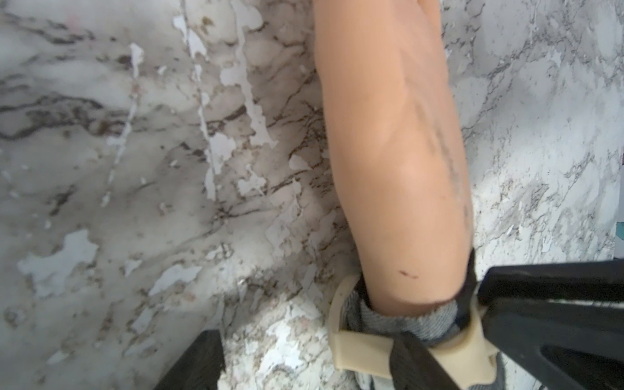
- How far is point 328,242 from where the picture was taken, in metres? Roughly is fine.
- ~0.13 metres
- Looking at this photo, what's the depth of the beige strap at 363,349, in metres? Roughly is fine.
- ~0.11 metres
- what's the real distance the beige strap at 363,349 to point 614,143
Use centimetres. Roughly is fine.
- ~50 centimetres
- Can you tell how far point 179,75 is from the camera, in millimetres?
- ~82 millimetres
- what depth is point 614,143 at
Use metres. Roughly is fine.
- ~0.40 metres
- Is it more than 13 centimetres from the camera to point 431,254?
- No
